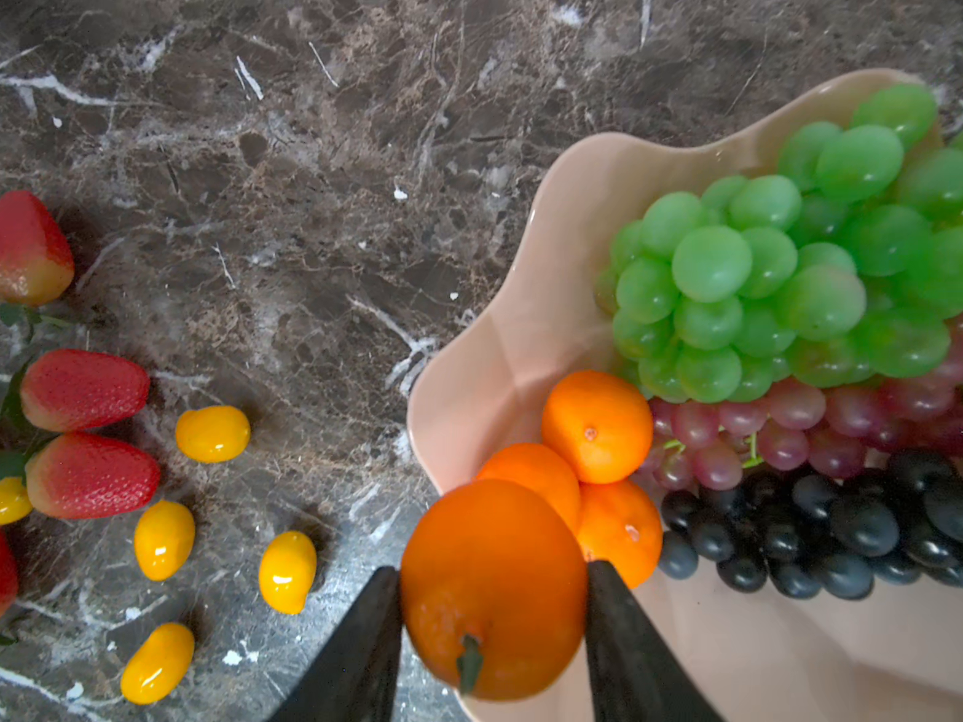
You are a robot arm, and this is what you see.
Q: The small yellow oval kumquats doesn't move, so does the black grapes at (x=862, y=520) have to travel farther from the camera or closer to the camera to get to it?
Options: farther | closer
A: farther
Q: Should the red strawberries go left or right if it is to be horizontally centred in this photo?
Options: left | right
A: right
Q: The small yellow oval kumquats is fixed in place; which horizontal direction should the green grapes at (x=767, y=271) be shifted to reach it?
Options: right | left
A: left
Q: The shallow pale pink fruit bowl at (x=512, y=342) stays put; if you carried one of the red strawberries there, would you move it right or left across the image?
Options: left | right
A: right
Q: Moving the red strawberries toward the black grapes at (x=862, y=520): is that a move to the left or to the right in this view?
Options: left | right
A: right
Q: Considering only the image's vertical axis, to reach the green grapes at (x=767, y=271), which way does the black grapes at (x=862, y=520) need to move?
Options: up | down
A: up
